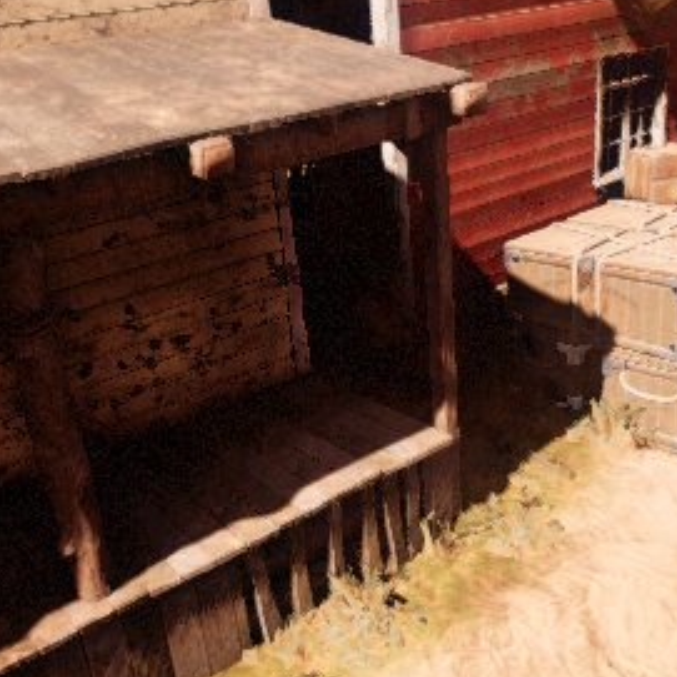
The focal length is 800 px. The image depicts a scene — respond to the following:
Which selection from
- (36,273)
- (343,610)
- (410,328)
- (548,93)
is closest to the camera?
(36,273)

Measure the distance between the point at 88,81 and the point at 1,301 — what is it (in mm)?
1570

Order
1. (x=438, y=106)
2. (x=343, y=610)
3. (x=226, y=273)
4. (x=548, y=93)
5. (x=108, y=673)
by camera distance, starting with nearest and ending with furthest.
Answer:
(x=108, y=673)
(x=438, y=106)
(x=343, y=610)
(x=226, y=273)
(x=548, y=93)

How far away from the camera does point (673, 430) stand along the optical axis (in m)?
7.85

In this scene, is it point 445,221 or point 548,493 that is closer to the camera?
point 445,221

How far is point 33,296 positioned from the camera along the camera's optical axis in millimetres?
4152

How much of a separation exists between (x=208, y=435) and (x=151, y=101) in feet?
10.5

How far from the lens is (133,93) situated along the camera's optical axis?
4.66 metres

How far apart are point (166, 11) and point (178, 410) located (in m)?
3.32

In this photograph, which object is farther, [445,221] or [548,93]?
[548,93]

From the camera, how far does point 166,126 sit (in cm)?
416

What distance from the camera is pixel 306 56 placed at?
5596 mm

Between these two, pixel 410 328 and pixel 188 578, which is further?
pixel 410 328

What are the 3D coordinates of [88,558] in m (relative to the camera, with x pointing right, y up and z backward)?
(-1.56, -1.36, -4.77)

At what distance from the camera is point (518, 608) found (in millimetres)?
6061

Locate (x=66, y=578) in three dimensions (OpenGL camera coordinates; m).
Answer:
(-1.83, -1.60, -5.11)

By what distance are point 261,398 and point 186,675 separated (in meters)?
2.73

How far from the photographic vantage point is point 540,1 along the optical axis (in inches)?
357

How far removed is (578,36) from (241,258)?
16.8 ft

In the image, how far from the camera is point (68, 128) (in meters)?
4.11

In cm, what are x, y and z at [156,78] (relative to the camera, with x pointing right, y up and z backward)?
(-116, 161, -497)

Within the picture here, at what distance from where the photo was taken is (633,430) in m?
8.14

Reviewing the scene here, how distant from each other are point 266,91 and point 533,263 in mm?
4456
